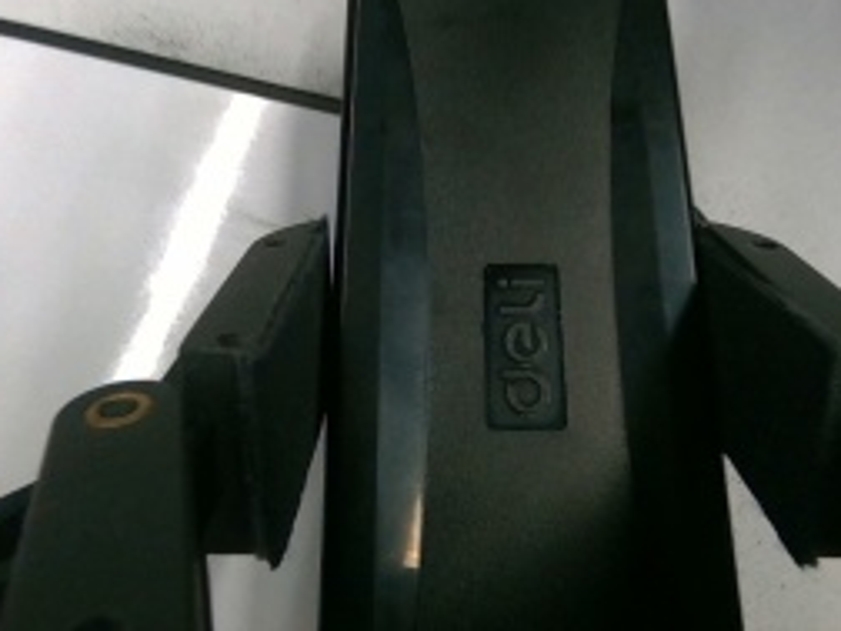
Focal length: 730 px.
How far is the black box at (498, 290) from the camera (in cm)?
8.8
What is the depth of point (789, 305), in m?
0.072
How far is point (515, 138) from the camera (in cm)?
9.2
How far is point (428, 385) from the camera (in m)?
0.080
